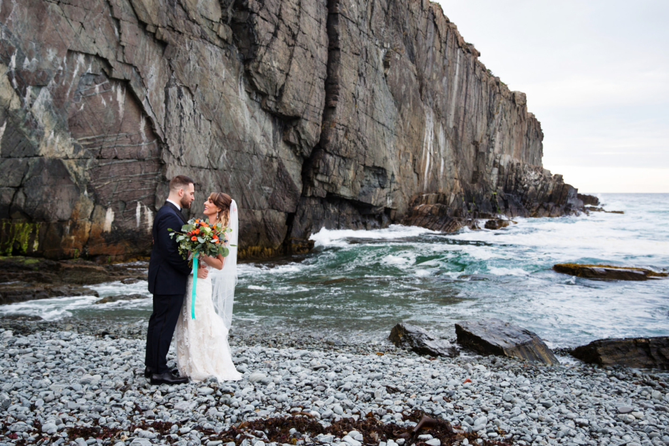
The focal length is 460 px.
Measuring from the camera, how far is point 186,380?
203 inches

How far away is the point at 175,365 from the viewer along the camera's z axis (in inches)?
219

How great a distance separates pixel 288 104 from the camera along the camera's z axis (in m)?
21.1

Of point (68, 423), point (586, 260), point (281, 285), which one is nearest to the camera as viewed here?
point (68, 423)

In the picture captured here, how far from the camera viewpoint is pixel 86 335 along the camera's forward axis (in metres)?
7.67

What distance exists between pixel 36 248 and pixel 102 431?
12052 mm

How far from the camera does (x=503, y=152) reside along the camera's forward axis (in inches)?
2079

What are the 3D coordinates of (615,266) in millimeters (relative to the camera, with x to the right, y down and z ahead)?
(10483, 1607, 17094)

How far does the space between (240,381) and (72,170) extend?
12001 millimetres

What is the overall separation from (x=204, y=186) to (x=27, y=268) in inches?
267

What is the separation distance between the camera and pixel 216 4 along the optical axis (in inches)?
715

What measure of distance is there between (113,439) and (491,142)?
161 ft

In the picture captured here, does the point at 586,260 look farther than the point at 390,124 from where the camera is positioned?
No

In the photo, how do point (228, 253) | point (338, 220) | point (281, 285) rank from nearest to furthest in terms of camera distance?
1. point (228, 253)
2. point (281, 285)
3. point (338, 220)

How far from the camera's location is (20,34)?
43.1 ft

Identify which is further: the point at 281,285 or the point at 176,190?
the point at 281,285

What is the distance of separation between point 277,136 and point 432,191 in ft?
63.4

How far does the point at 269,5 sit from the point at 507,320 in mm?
16284

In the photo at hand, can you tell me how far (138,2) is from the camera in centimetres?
1572

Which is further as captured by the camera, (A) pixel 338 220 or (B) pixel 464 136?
(B) pixel 464 136

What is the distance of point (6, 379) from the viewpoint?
5121mm

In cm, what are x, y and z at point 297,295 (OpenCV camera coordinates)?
(-104, 205, 1296)

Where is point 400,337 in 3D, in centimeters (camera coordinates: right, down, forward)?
(119, 207, 824)
